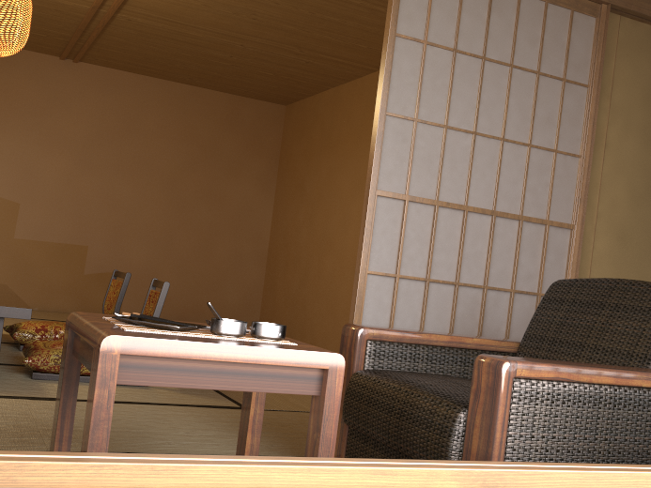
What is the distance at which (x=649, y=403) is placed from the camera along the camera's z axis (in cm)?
206

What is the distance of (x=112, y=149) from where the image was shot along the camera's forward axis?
8499 mm

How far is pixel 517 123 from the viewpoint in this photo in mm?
4392

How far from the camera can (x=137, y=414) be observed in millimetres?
3486

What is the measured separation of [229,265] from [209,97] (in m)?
1.80

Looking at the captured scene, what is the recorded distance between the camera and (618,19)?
3.58m

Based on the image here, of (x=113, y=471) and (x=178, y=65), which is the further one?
(x=178, y=65)

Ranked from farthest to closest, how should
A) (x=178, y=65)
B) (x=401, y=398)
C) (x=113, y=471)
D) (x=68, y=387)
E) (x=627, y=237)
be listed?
(x=178, y=65), (x=627, y=237), (x=401, y=398), (x=68, y=387), (x=113, y=471)

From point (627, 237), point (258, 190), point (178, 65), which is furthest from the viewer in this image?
point (258, 190)

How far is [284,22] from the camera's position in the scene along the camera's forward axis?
6.19 m

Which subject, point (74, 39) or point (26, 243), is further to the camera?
point (26, 243)

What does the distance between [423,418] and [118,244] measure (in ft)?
22.5

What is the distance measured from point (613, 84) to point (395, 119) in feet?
3.12

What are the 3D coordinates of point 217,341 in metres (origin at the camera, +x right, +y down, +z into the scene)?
(-0.23, 0.21, 1.79)

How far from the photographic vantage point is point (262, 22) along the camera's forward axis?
20.6 feet

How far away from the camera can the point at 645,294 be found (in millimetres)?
2433

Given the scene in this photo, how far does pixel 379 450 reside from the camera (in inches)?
92.8

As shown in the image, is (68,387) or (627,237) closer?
(68,387)

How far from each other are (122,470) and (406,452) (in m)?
1.25

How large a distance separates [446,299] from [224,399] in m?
1.24

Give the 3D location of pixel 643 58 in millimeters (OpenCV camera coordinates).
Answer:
(1392, -810, 3642)

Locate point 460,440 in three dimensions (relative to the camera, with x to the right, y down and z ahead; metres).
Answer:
(0.33, 0.47, 1.98)

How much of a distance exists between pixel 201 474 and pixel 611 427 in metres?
1.28
